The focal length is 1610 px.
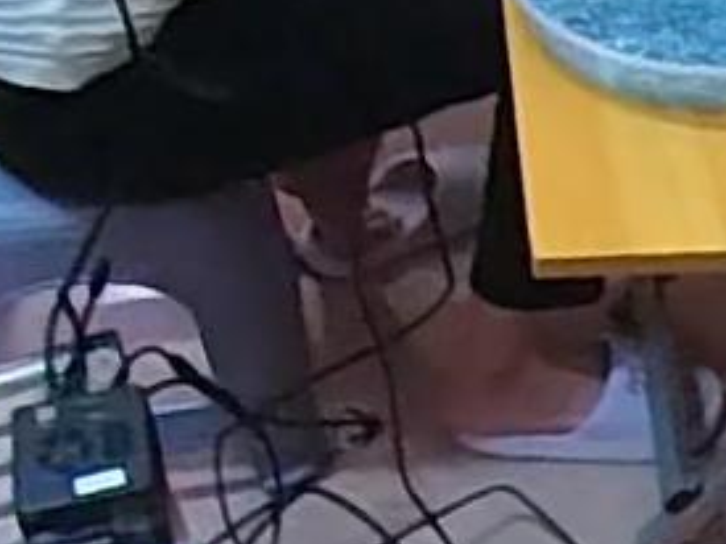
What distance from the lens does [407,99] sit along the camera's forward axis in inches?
40.47

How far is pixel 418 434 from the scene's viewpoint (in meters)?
1.278

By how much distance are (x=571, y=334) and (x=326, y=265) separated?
0.252m

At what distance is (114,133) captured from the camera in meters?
1.070

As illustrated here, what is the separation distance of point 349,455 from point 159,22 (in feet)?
1.317

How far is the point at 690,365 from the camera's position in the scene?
1342mm

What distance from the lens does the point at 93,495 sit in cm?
86.3

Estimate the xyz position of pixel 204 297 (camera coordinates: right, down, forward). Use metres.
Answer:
(-0.113, 0.018, 1.184)

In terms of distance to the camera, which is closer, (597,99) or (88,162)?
(597,99)

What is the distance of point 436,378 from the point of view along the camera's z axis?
1261mm

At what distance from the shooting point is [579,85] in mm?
863

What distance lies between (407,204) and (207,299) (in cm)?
32.5

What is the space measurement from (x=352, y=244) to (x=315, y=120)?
0.412 meters

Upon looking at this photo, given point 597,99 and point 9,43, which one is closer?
point 597,99

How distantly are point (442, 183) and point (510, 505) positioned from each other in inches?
14.00

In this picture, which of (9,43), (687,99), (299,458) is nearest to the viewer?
(687,99)

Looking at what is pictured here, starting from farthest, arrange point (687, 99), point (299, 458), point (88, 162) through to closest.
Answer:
point (299, 458)
point (88, 162)
point (687, 99)

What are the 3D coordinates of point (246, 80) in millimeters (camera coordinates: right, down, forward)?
(-70, -116, 1002)

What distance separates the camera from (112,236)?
113.6 centimetres

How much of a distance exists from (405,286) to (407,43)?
421 millimetres

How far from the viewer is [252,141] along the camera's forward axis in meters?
1.055

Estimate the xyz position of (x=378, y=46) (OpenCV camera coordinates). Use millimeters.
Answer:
(11, -142, 1026)

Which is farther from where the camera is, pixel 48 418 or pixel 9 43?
pixel 9 43
